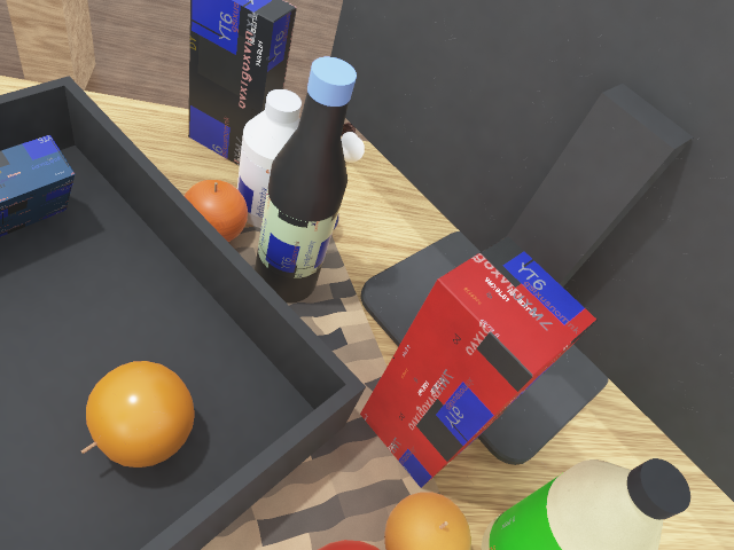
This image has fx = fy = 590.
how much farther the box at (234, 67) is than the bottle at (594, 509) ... 8 inches
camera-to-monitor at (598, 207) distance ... 16 inches
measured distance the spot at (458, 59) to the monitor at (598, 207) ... 6 inches
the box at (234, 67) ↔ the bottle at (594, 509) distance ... 18 inches
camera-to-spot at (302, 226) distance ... 18 inches
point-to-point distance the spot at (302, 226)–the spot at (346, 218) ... 7 inches
